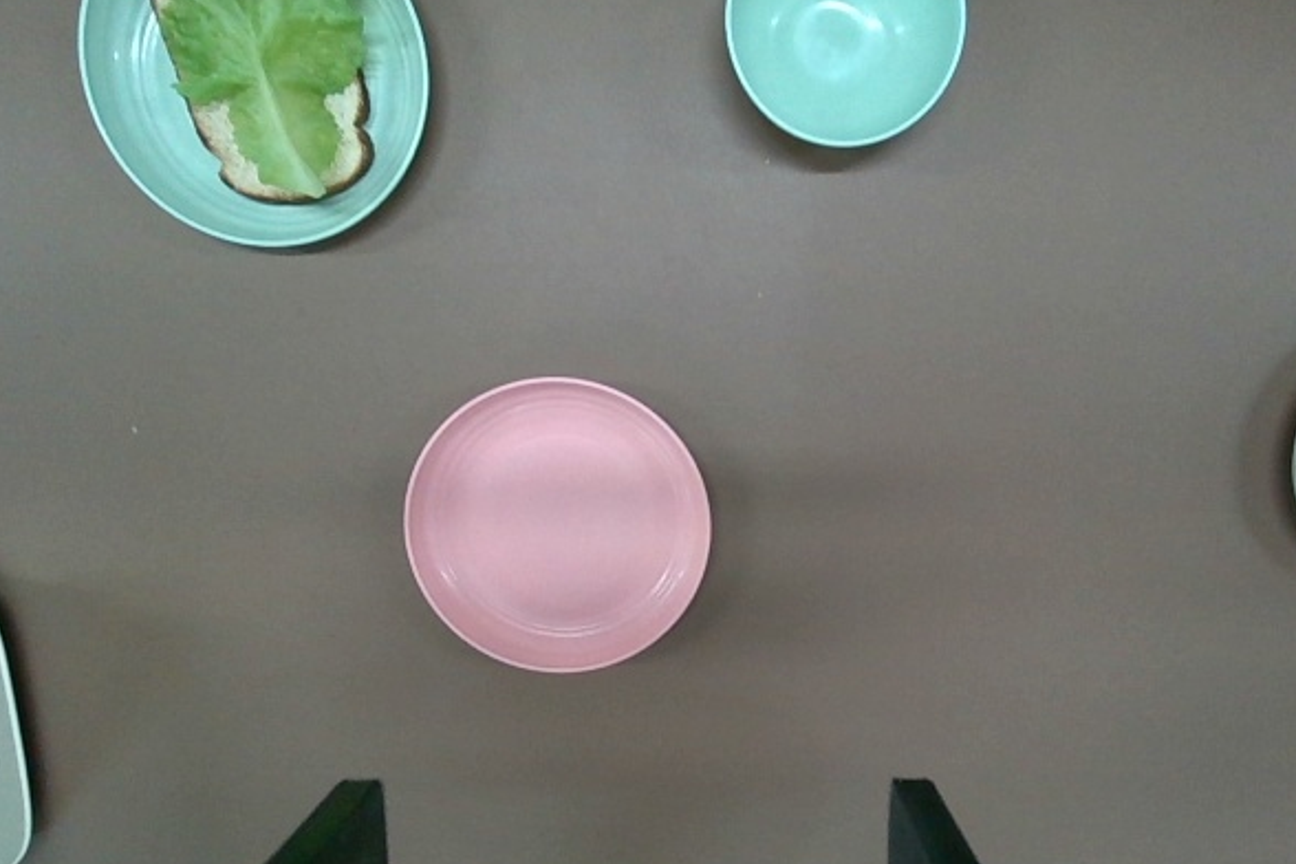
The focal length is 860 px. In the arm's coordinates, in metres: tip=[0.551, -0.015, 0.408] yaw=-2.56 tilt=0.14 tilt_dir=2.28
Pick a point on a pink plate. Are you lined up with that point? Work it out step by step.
Pink plate: pixel (558, 523)
Going straight down, the gripper lands at: (666, 433)
Error right in the image ≈ -0.074 m
Error up in the image ≈ -0.064 m
Image right, in the arm's axes = (cos(yaw), sin(yaw)) = (cos(-2.56), sin(-2.56)) = (-0.836, -0.549)
Image up, in the arm's axes = (-sin(yaw), cos(yaw)) = (0.549, -0.836)
Move = error right · image right + error up · image up = -0.074 · (-0.836, -0.549) + (-0.064) · (0.549, -0.836) = (0.027, 0.094) m
Target = tip + move = (0.551, -0.015) + (0.027, 0.094) = (0.578, 0.079) m
Distance to move = √(0.027² + 0.094²) = 0.098 m
Lined up (within 0.02 m)? 0.098 ≥ 0.02, so no
